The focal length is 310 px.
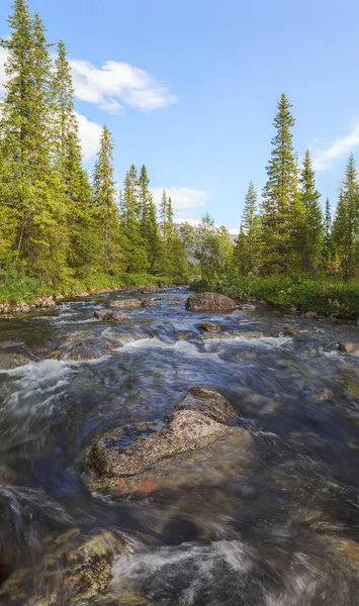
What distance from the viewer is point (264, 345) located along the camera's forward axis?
411 inches

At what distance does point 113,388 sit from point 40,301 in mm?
13432

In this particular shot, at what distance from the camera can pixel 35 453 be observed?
451cm

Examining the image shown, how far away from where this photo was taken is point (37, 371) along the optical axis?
7.66 meters

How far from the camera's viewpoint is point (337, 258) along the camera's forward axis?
39969 millimetres

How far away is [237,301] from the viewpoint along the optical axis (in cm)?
2117

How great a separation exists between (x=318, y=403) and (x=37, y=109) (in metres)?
23.5

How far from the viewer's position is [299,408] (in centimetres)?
618

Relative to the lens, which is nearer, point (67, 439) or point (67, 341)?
point (67, 439)

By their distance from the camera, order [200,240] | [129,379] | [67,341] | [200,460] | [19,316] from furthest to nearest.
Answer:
[200,240]
[19,316]
[67,341]
[129,379]
[200,460]

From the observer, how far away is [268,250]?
2780 centimetres

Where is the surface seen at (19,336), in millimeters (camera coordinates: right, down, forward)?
(-5436, 1152, 10477)

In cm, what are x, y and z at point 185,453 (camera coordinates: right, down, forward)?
(8, 207, 421)

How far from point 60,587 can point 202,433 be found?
2.57 metres

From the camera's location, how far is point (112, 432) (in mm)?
4605

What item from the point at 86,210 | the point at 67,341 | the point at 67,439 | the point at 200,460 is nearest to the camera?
the point at 200,460

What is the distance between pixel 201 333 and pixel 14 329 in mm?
7127

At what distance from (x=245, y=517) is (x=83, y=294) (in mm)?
23993

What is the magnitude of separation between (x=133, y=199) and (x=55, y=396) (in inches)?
1886

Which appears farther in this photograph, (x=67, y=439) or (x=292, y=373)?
(x=292, y=373)

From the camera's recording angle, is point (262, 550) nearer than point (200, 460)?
Yes

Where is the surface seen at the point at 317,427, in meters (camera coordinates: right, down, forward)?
(2.45, 2.22, 5.48)

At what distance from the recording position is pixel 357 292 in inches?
586
